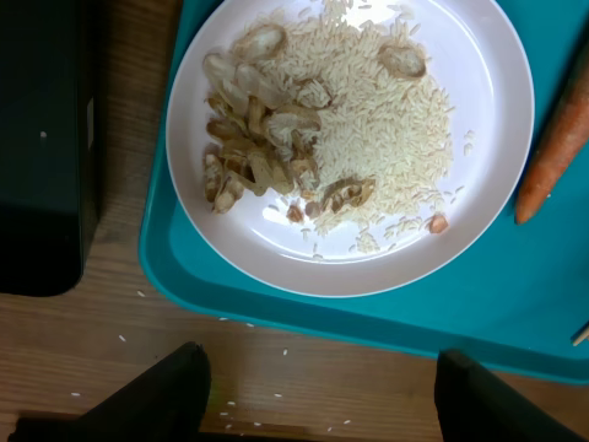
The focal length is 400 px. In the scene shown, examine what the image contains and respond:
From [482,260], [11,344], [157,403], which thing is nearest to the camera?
[157,403]

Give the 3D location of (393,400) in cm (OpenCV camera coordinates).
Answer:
(9.0, 16.3, 35.4)

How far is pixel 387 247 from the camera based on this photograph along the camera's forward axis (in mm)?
253

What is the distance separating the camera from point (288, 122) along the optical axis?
0.627 feet

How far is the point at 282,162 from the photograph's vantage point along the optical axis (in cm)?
20.3

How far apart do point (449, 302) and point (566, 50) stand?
178 millimetres

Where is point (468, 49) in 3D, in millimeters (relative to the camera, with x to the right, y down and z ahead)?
(86, -84, 190)

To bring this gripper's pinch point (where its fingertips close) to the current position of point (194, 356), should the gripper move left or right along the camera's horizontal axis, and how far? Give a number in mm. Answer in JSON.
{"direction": "left", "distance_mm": 28}

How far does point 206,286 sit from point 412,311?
0.493ft

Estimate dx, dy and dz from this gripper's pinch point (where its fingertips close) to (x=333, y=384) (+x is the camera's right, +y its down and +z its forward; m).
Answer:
(0.027, 0.106, 0.243)

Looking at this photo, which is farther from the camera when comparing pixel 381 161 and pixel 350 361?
pixel 350 361

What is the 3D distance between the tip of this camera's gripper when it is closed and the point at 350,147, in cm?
13.0

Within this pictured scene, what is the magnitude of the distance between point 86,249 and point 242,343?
0.446 ft

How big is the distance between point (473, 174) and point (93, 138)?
205mm

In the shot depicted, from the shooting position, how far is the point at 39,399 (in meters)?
0.329

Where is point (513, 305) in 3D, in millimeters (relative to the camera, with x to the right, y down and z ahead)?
(169, 65, 294)

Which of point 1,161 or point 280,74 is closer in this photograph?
point 280,74

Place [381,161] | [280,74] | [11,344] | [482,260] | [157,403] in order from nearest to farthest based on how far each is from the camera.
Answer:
[157,403] → [280,74] → [381,161] → [482,260] → [11,344]

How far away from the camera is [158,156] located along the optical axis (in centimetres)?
20.4

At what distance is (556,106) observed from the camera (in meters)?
0.208

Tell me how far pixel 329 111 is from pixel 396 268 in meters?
0.114

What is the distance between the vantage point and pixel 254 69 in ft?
0.611

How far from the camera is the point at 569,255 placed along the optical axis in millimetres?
269

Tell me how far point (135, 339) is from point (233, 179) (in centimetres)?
15.7

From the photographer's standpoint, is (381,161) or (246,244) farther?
(246,244)

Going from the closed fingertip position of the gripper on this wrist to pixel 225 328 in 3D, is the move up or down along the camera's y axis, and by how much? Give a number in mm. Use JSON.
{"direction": "down", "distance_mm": 44}

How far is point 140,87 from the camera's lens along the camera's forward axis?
0.665 feet
